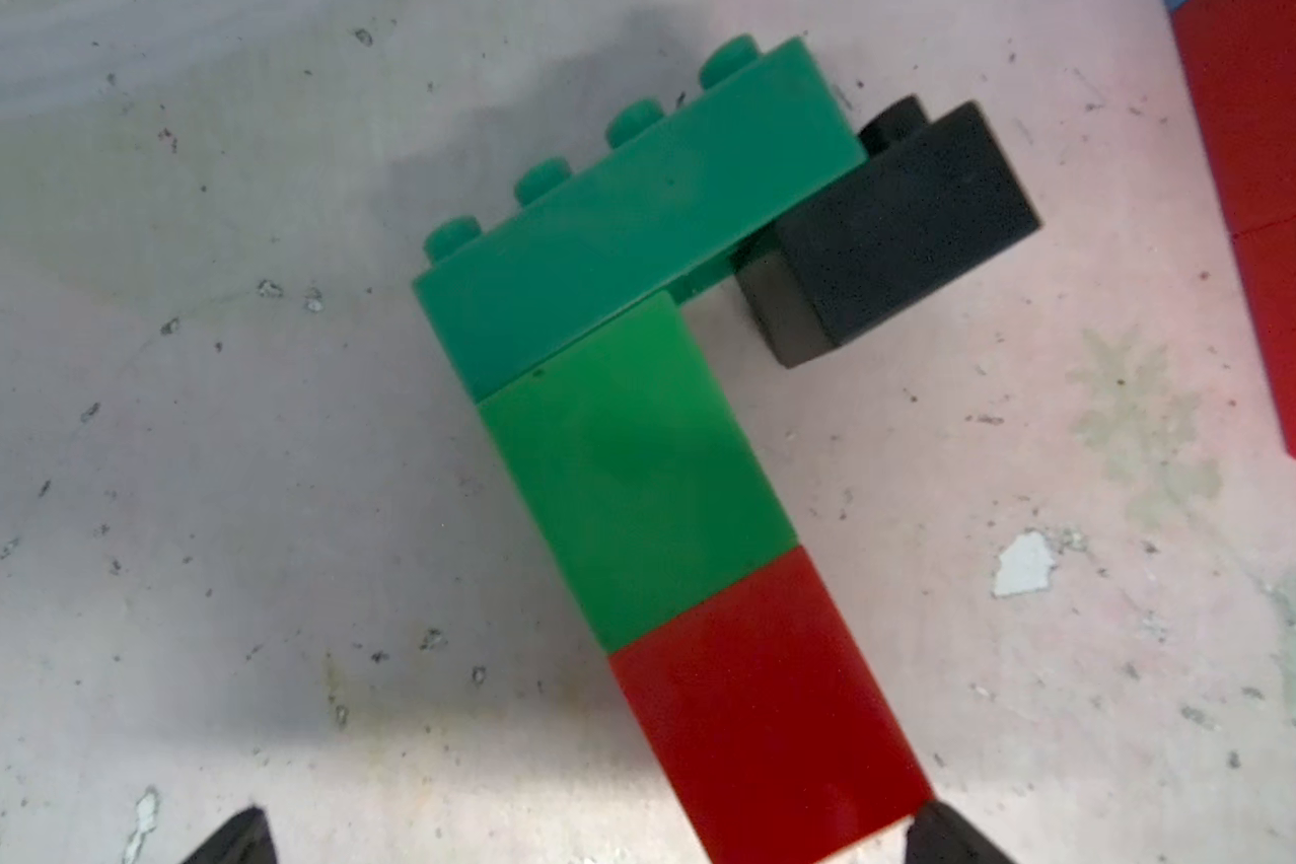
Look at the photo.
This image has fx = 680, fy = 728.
Query: depth from camera for the black brick located at (x=901, y=229)
Use cm. Round it.
Result: 9 cm
Query: Does a 1.3 cm opening suffice to grasp the red brick located at (x=770, y=714) across its width?
Result: No
Query: How far apart, point to point, are the dark green long brick located at (x=628, y=221) and the black brick located at (x=901, y=229)? Use cm. Round it.
Result: 4 cm
